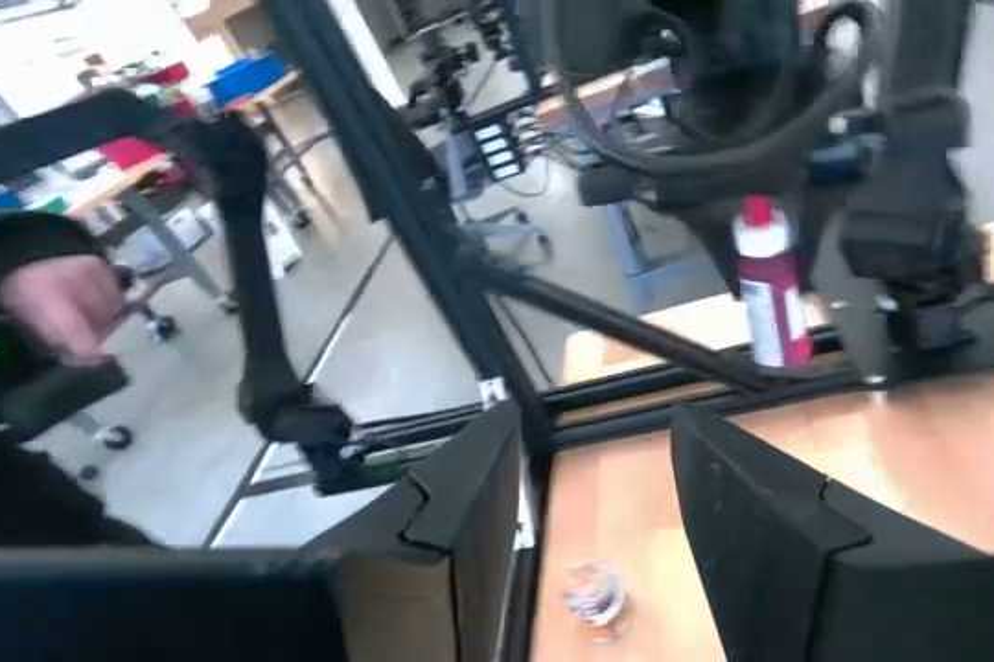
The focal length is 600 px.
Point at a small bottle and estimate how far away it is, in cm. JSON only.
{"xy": [595, 591], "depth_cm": 41.0}
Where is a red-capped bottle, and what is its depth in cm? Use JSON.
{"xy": [762, 230], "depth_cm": 31.1}
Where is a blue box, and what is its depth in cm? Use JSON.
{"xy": [251, 74], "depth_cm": 445.6}
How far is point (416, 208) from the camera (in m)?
0.46
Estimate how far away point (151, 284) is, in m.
3.73
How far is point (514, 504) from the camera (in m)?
0.10
